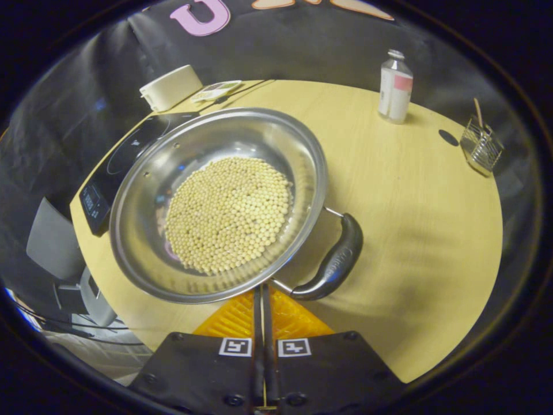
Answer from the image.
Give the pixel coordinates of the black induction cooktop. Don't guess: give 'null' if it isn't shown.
<118, 167>
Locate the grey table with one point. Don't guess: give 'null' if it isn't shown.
null
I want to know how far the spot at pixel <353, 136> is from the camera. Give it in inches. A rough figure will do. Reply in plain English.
About 11 in.
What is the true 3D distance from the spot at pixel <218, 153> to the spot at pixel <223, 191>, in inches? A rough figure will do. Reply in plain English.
3 in
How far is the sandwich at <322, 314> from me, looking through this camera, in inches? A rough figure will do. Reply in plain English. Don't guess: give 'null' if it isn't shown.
null
